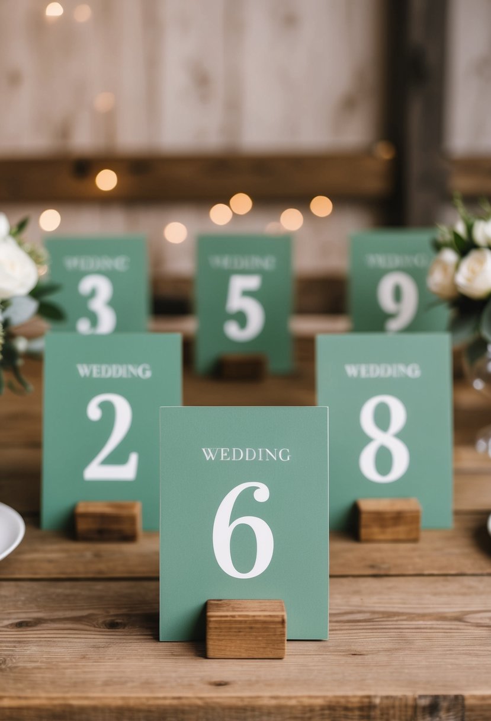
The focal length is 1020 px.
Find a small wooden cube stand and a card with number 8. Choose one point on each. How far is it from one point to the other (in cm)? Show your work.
Small wooden cube stand: pixel (246, 628), depth ≈ 74.6 cm
Card with number 8: pixel (389, 421), depth ≈ 94.1 cm
Difference in the image plane ≈ 19.2 cm
Depth difference = 94.1 − 74.6 = 19.5 cm
Distance = √(difference in the image plane² + depth difference²) = √(19.2² + 19.5²) = 27.4 cm
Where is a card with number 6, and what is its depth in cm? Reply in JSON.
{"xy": [244, 513], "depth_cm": 77.4}
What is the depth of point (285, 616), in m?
0.745
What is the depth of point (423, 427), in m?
0.940
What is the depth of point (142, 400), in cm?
94.4
